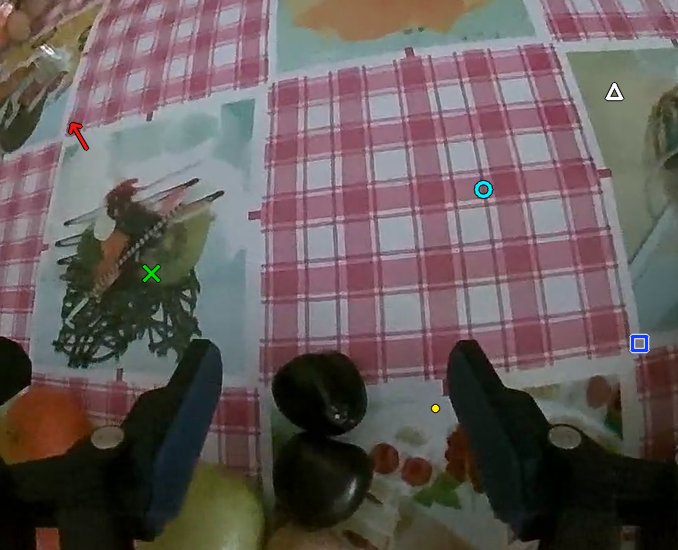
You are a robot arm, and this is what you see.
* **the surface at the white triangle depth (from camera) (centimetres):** 14.6
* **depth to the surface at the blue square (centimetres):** 12.4
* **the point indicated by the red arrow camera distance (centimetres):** 21.2
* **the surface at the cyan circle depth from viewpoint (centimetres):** 15.0
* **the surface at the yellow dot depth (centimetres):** 13.6
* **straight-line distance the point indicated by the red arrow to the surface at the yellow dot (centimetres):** 22.9
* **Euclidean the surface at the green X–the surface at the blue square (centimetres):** 18.1
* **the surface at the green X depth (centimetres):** 17.4
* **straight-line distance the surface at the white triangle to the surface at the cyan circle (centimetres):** 7.3
